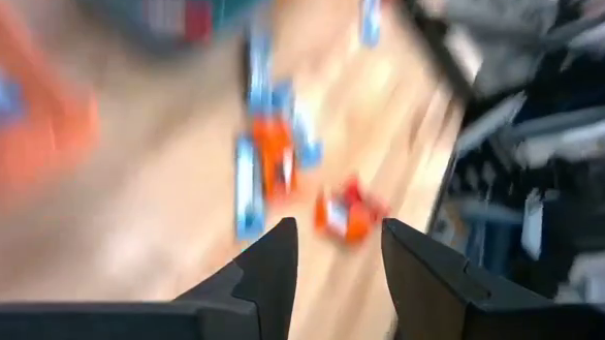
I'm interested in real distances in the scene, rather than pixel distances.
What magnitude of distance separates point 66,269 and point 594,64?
2.418 ft

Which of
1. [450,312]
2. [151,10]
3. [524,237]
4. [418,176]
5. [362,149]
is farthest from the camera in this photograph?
[524,237]

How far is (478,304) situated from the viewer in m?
0.056

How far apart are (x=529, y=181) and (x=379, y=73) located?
1.579 feet

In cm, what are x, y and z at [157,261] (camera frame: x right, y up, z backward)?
(-12.3, -7.8, -28.4)

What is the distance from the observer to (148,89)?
1.006ft

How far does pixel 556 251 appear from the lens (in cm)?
120.9

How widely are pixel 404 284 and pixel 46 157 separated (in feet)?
0.891

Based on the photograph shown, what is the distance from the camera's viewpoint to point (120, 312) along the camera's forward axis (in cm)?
3.5

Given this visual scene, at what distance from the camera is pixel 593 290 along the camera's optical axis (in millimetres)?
1229

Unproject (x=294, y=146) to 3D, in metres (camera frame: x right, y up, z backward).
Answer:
(-0.009, 0.028, -0.392)

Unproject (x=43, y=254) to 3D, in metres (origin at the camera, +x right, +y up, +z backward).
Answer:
(-0.185, -0.060, -0.240)

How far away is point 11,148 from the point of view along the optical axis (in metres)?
0.238

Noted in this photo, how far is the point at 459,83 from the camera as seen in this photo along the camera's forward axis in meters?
0.678

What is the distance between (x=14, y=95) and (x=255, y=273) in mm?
266

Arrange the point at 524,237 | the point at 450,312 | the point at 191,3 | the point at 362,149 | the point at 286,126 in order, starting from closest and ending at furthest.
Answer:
the point at 450,312 → the point at 191,3 → the point at 286,126 → the point at 362,149 → the point at 524,237

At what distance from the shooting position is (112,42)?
0.295m

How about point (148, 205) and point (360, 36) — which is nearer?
point (148, 205)

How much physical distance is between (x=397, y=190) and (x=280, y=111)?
0.230 m

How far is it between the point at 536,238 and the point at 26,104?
1362 millimetres

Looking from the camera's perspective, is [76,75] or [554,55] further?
[554,55]

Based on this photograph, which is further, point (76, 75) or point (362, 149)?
point (362, 149)

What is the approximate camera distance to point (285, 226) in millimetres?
97
